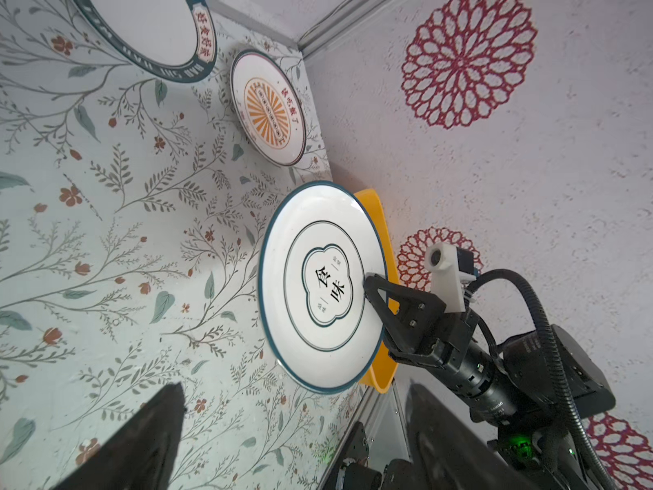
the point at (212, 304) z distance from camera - 32 cm
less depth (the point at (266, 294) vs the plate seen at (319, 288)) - the point at (266, 294)
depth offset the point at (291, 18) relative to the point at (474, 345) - 25 cm
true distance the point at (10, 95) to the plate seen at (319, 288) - 30 cm
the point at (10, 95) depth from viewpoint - 19 cm
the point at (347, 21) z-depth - 58 cm
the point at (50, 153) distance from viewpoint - 21 cm
